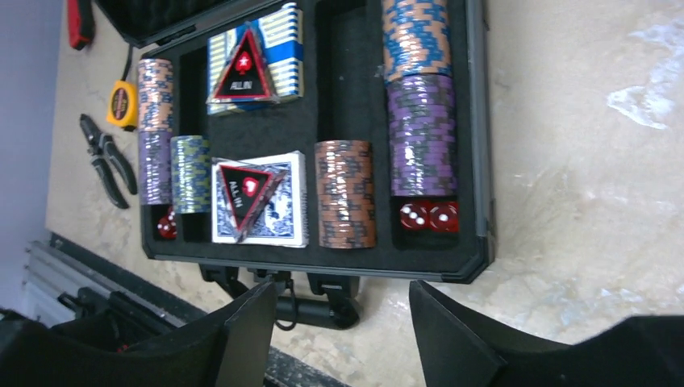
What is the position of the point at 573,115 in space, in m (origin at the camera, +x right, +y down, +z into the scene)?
(0.140, -0.051, 0.215)

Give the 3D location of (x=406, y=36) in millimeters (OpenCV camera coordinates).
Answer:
(33, -91, 196)

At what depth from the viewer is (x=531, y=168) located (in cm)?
22.7

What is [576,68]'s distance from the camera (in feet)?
0.70

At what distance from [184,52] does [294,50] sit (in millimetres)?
139

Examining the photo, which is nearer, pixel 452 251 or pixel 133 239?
pixel 452 251

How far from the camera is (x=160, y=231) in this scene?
347 mm

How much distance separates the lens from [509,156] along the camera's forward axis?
23.4cm

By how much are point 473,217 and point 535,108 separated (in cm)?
9.1

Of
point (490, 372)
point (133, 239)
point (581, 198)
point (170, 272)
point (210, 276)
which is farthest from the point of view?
point (133, 239)

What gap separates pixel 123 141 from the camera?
466 mm

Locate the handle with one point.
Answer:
[319, 309]

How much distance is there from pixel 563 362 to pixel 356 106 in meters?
0.23

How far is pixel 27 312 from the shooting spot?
606 mm

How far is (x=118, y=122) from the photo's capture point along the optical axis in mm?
435

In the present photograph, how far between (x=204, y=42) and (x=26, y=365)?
1.072ft

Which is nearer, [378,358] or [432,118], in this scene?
[432,118]

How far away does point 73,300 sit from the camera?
507mm
